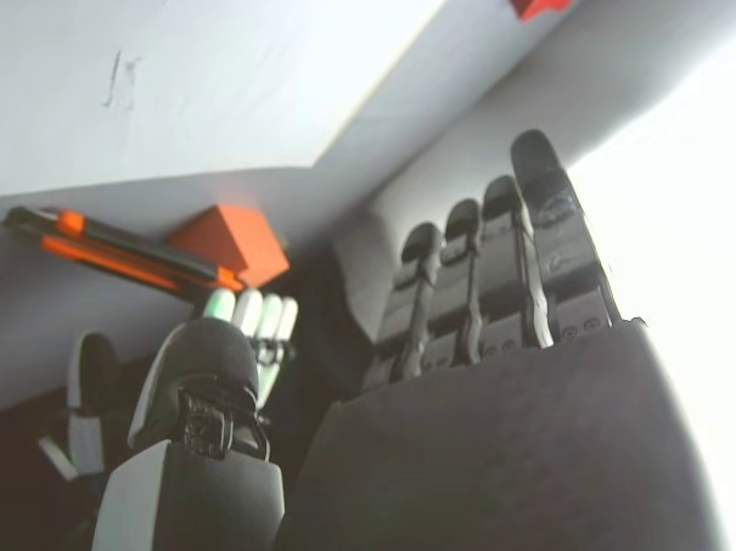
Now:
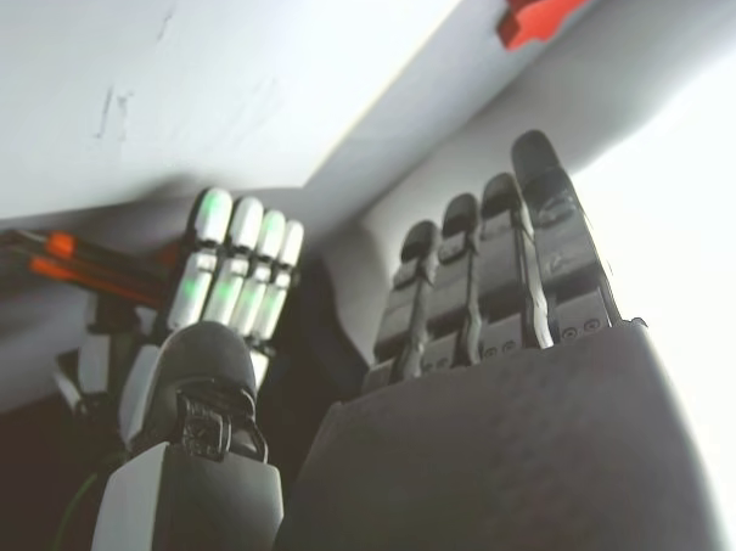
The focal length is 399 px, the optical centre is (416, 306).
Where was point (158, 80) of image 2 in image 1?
[165, 46]
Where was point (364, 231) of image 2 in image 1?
[373, 216]
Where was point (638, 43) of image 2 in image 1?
[656, 12]
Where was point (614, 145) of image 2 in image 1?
[631, 120]
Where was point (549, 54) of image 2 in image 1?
[563, 26]
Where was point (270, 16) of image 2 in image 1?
out of view
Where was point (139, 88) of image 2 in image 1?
[146, 54]
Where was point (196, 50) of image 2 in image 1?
[203, 13]
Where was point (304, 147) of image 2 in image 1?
[313, 123]
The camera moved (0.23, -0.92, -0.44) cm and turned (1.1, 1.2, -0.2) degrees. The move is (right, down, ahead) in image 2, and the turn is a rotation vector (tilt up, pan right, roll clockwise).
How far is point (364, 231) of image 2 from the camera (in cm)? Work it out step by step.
In image 1: (373, 216)
Lens distortion: small
Corrected for the turn = (373, 216) rotated by (-1.1, -1.2, 0.2) degrees = (365, 224)
Disparity in y = 224 - 231 = -7 px, too small to triangulate
Estimated depth ≈ 52.0 cm
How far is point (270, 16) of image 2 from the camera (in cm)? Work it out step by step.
In image 1: out of view, so can't triangulate
Estimated depth ≈ 16.2 cm
